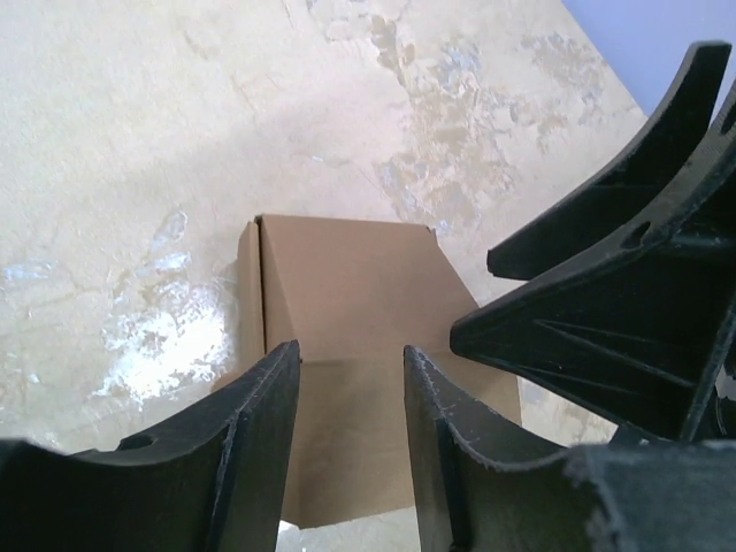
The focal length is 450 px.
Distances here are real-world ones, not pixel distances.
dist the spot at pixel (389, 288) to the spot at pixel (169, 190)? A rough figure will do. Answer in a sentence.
That's roughly 164 millimetres.

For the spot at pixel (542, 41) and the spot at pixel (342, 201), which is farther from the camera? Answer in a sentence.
The spot at pixel (542, 41) is farther.

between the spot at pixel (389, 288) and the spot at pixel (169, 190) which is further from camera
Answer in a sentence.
My answer is the spot at pixel (169, 190).

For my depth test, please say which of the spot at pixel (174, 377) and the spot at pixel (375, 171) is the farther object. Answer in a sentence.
The spot at pixel (375, 171) sits farther back.

